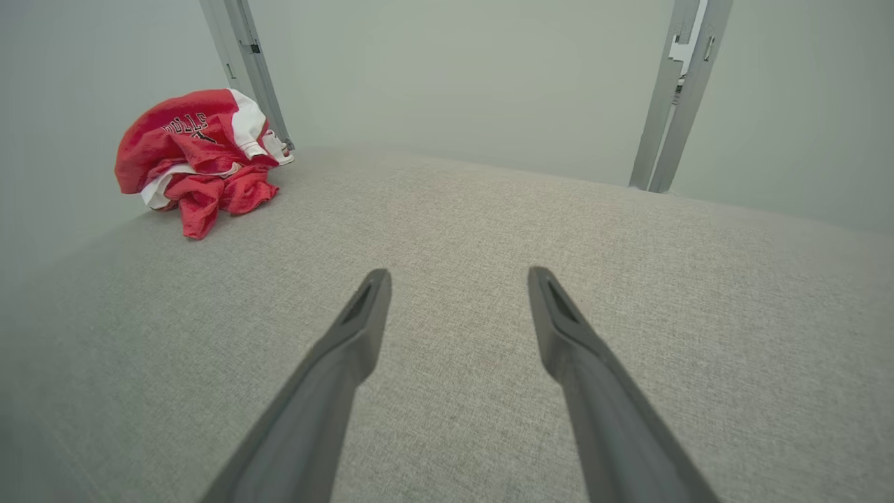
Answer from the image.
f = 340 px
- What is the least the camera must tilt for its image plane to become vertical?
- 39 degrees
